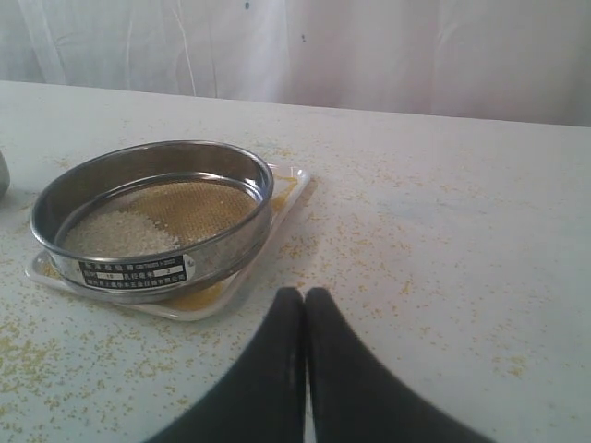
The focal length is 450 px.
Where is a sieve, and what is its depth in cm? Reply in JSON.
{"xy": [201, 193], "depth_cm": 49.4}
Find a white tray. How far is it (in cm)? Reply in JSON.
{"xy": [292, 179], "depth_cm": 52.6}
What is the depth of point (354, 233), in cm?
43.9
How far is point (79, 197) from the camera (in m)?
0.44
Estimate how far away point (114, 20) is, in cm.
83.0
